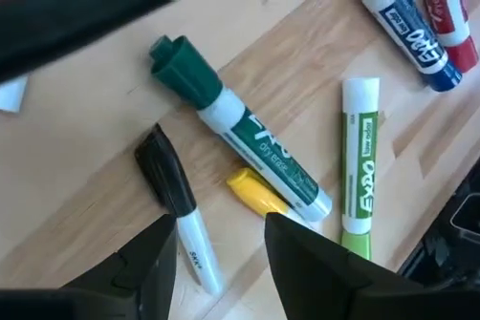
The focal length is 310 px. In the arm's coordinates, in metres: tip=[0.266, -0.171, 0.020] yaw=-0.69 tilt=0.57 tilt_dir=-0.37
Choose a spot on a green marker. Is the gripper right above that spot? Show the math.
Green marker: pixel (360, 89)
Where the gripper would land: (193, 213)
Gap right in the image ≈ 0.099 m
Gap up in the image ≈ 0.054 m
Image right, in the arm's axes = (cos(yaw), sin(yaw)) = (cos(-0.69), sin(-0.69)) = (0.771, -0.637)
Image up, in the arm's axes = (-sin(yaw), cos(yaw)) = (0.637, 0.771)
Move = gap right · image right + gap up · image up = 0.099 · (0.771, -0.637) + 0.054 · (0.637, 0.771) = (0.111, -0.021) m
Goal = tip + move = (0.266, -0.171) + (0.111, -0.021) = (0.377, -0.192) m
Length of the move = √(0.111² + (-0.021)²) = 0.113 m
Lined up (within 0.02 m)? 0.113 ≥ 0.02, so no
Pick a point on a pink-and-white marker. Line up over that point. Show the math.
Pink-and-white marker: pixel (458, 43)
Where the gripper would land: (193, 213)
Gap right in the image ≈ 0.203 m
Gap up in the image ≈ 0.089 m
Image right, in the arm's axes = (cos(yaw), sin(yaw)) = (cos(-0.69), sin(-0.69)) = (0.771, -0.637)
Image up, in the arm's axes = (-sin(yaw), cos(yaw)) = (0.637, 0.771)
Move = gap right · image right + gap up · image up = 0.203 · (0.771, -0.637) + 0.089 · (0.637, 0.771) = (0.213, -0.061) m
Goal = tip + move = (0.266, -0.171) + (0.213, -0.061) = (0.479, -0.232) m
Length of the move = √(0.213² + (-0.061)²) = 0.222 m
Lined up already (within 0.02 m)? 0.222 ≥ 0.02, so no
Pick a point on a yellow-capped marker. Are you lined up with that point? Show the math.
Yellow-capped marker: pixel (248, 184)
Where the gripper would land: (193, 213)
Gap right in the image ≈ 0.029 m
Gap up in the image ≈ 0.009 m
Image right, in the arm's axes = (cos(yaw), sin(yaw)) = (cos(-0.69), sin(-0.69)) = (0.771, -0.637)
Image up, in the arm's axes = (-sin(yaw), cos(yaw)) = (0.637, 0.771)
Move = gap right · image right + gap up · image up = 0.029 · (0.771, -0.637) + 0.009 · (0.637, 0.771) = (0.028, -0.012) m
Goal = tip + move = (0.266, -0.171) + (0.028, -0.012) = (0.294, -0.183) m
Length of the move = √(0.028² + (-0.012)²) = 0.030 m
Lined up (within 0.02 m)? 0.030 ≥ 0.02, so no
